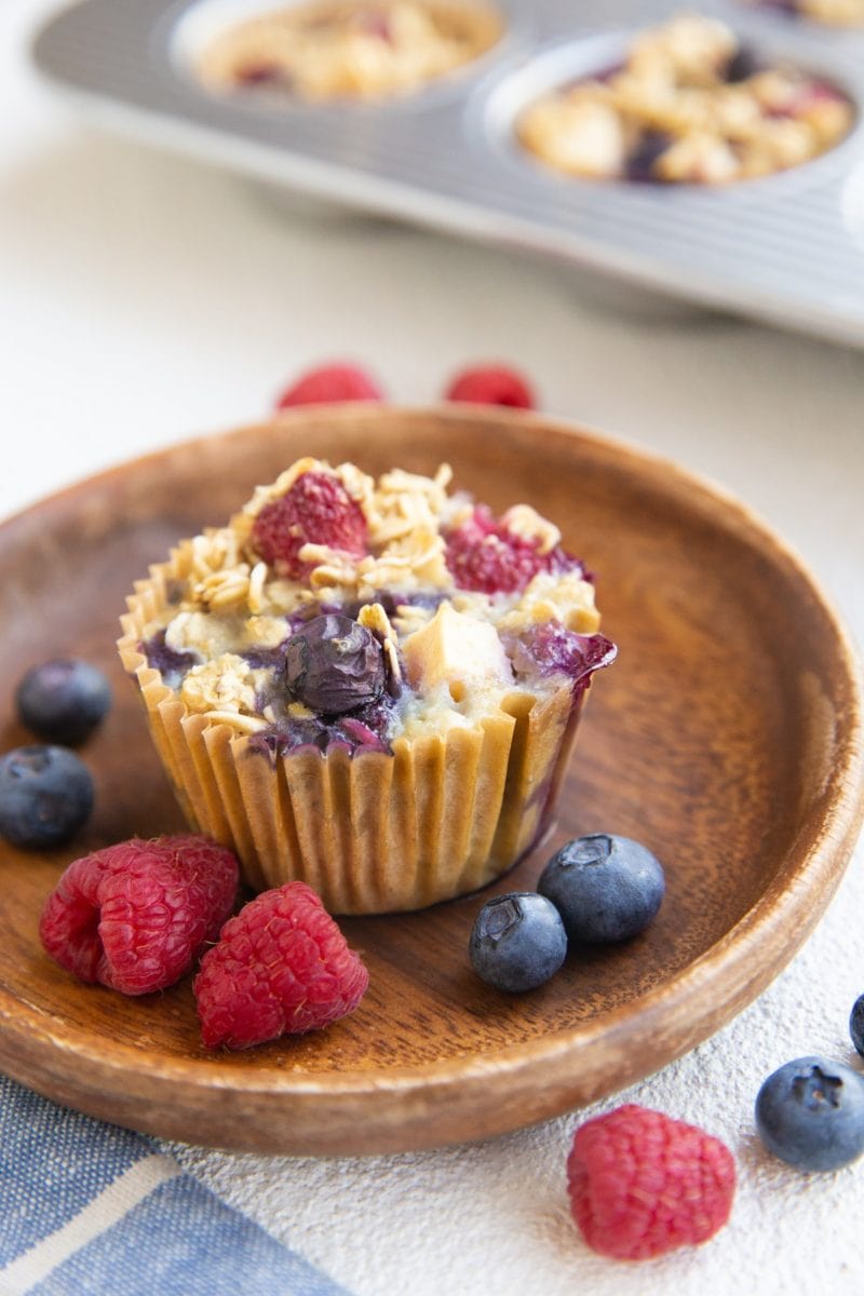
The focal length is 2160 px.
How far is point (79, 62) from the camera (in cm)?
49.3
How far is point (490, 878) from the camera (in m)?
0.319
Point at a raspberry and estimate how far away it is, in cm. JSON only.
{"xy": [140, 912], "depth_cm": 28.9}
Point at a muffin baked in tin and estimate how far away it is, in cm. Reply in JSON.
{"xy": [687, 111], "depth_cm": 46.2}
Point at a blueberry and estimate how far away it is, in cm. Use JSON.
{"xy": [604, 887], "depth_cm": 29.7}
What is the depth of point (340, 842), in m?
0.307
